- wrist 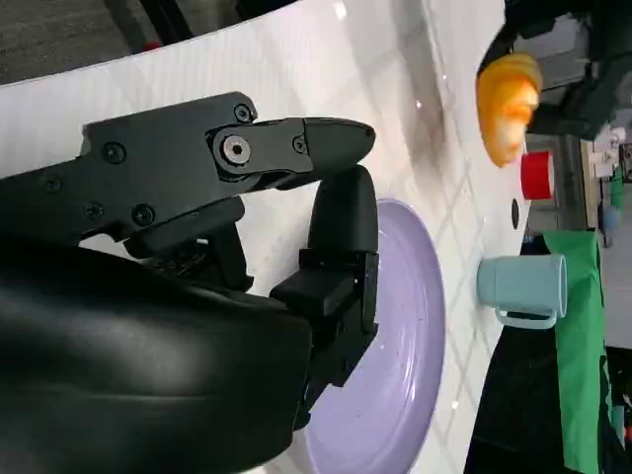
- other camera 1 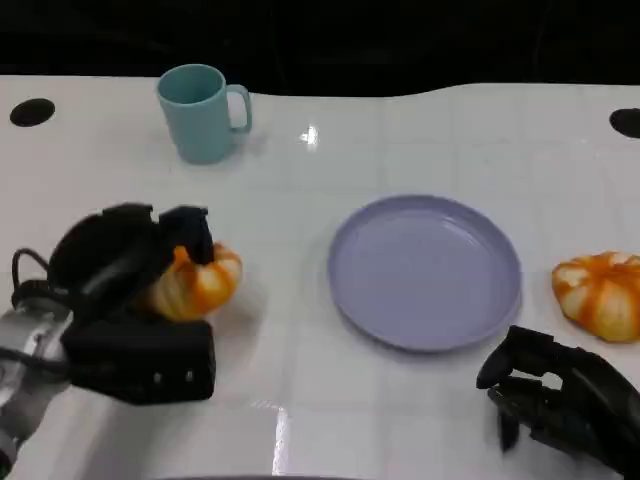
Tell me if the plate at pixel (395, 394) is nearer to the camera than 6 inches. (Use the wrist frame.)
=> no
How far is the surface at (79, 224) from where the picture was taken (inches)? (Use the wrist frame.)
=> 2.6 inches
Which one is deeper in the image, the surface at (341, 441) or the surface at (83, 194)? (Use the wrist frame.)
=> the surface at (341, 441)
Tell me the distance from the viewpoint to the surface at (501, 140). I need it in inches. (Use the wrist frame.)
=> 12.6 inches
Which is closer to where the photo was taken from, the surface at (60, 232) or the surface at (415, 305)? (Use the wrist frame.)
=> the surface at (60, 232)
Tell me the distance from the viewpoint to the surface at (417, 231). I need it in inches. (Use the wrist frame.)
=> 13.4 inches
